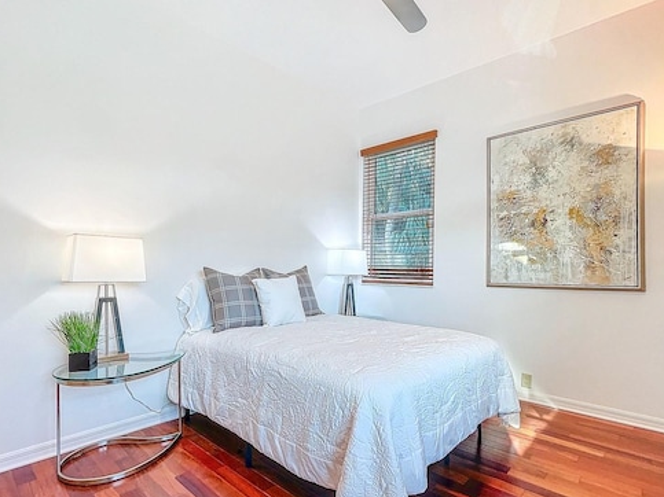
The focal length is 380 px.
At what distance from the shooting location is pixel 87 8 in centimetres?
243

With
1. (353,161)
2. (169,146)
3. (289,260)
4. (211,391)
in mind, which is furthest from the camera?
(353,161)

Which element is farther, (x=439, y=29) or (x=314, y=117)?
(x=314, y=117)

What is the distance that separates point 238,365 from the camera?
2.09 m

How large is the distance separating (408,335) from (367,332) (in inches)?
11.0

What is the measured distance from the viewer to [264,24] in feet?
9.38

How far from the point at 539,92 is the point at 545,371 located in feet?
7.11

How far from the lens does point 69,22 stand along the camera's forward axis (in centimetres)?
237

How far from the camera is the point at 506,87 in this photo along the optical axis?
10.4ft

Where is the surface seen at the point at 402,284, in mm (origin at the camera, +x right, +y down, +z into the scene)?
(710, 373, 3807)

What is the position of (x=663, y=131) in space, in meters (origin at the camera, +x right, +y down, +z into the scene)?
(2.16, -0.76, 2.47)

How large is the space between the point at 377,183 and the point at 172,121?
2.17m

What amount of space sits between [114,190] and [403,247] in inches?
101

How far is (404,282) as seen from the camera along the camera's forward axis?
3786 mm

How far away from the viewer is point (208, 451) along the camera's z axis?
2.24 meters

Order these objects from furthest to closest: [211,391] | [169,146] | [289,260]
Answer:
1. [289,260]
2. [169,146]
3. [211,391]

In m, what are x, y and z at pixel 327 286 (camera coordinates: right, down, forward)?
(-0.04, 0.40, 3.96)

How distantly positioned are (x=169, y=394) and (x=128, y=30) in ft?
8.15

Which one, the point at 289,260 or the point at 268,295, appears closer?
the point at 268,295

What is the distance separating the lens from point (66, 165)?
2.33 metres

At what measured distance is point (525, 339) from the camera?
9.74 feet

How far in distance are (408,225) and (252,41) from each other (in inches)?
84.1
